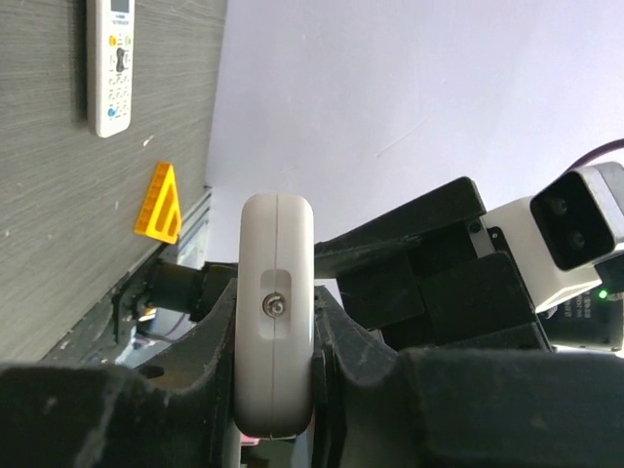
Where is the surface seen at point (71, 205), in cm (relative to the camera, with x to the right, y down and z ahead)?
(-19.9, -2.4, 33.7)

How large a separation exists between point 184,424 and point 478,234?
0.20 meters

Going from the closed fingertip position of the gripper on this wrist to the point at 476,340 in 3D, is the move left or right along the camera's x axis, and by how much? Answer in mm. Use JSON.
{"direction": "right", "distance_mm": 91}

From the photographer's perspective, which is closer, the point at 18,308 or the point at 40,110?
the point at 40,110

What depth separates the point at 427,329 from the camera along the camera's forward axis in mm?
223

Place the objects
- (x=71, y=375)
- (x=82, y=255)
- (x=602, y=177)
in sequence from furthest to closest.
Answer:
(x=82, y=255)
(x=602, y=177)
(x=71, y=375)

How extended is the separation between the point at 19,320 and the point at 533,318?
0.34 meters

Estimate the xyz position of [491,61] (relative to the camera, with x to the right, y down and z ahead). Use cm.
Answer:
(30.4, -29.2, 72.6)

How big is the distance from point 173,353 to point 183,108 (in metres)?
0.55

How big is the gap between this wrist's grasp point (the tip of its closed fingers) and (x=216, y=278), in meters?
0.41

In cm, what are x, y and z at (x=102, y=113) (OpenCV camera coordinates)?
(-16.1, -9.3, 31.5)

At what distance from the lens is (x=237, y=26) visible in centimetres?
70.8

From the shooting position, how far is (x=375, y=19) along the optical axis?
70.5cm

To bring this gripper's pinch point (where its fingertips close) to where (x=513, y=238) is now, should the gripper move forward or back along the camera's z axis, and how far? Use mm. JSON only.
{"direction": "forward", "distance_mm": 79}

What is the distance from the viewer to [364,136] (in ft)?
2.55

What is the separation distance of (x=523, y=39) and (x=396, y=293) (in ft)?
2.20

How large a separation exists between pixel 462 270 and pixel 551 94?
0.67m

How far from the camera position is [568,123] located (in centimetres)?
76.1

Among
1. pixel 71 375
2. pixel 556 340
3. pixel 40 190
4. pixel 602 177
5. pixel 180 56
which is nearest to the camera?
pixel 71 375

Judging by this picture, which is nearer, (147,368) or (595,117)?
(147,368)

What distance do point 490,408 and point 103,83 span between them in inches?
13.50

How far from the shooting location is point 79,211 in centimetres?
35.1

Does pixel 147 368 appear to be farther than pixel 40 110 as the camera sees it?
No

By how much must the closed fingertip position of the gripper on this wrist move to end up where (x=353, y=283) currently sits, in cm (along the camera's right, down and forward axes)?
(3.4, 1.0, 9.5)

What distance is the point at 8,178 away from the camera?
0.839 feet

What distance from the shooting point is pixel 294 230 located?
0.321ft

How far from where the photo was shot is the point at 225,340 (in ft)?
0.32
